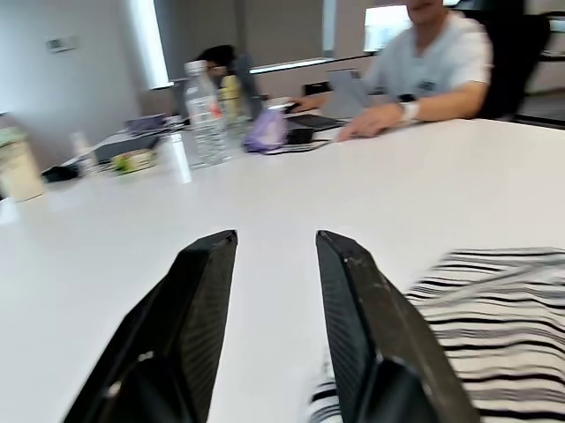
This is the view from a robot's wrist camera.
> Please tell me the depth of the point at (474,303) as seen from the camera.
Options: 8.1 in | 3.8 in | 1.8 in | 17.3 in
8.1 in
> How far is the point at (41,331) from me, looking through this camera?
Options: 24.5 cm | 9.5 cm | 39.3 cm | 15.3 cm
24.5 cm
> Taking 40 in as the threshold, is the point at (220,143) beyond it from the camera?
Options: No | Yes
No
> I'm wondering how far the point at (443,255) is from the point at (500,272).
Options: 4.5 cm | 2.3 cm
4.5 cm
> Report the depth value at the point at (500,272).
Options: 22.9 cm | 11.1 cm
22.9 cm
